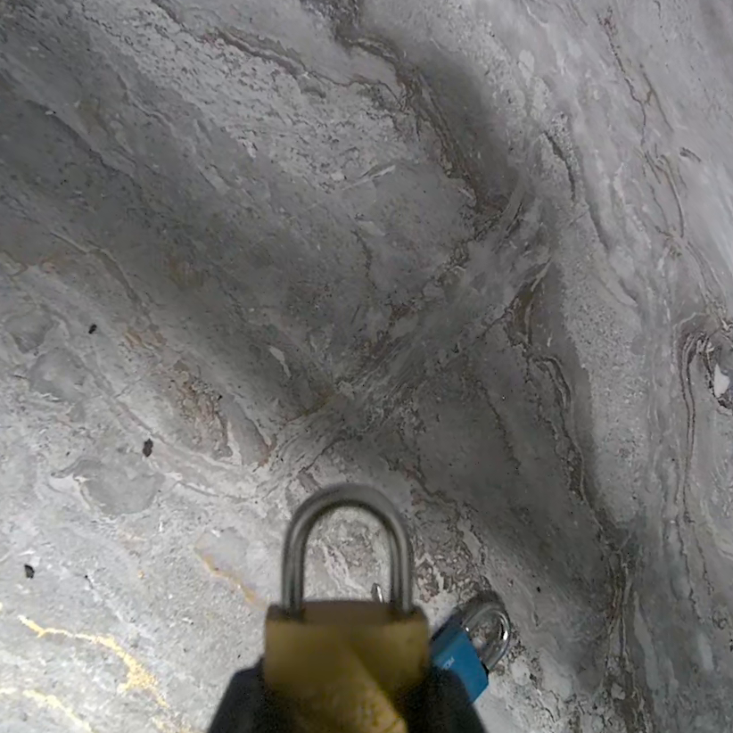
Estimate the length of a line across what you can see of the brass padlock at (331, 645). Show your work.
True size: about 2.4 cm
Edge pixels: (265, 641), (428, 651)
Apparent size = sqrt((428 - 265)^2 + (651 - 641)^2) = 163 px
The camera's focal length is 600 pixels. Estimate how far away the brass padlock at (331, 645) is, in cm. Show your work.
Distance from the camera = focal length * true size / apparent size = 600 * 2.4 / 163 = 8.8 cm
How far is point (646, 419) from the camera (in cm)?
37.6
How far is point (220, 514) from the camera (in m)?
0.241
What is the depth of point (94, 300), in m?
0.214
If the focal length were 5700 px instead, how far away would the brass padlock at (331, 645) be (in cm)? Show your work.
Distance from the camera = focal length * true size / apparent size = 5700 * 2.4 / 163 = 83.9 cm
